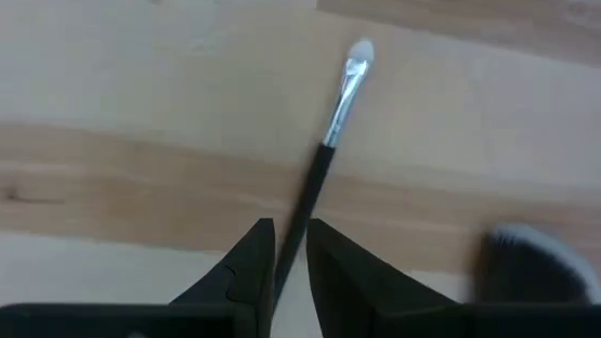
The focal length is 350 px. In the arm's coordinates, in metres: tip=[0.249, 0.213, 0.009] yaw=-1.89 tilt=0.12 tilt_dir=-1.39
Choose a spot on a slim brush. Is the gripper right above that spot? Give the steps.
Slim brush: pixel (326, 152)
Going straight down, the gripper lands at: (277, 199)
Gap right in the image ≈ 0.017 m
Gap up in the image ≈ 0.018 m
Image right, in the arm's axes = (cos(yaw), sin(yaw)) = (cos(-1.89), sin(-1.89)) = (-0.314, -0.949)
Image up, in the arm's axes = (-sin(yaw), cos(yaw)) = (0.949, -0.314)
Move = gap right · image right + gap up · image up = 0.017 · (-0.314, -0.949) + 0.018 · (0.949, -0.314) = (0.012, -0.022) m
Target = tip + move = (0.249, 0.213) + (0.012, -0.022) = (0.261, 0.191) m
Length of the move = √(0.012² + (-0.022)²) = 0.025 m
Lined up (within 0.02 m)? 0.025 ≥ 0.02, so no
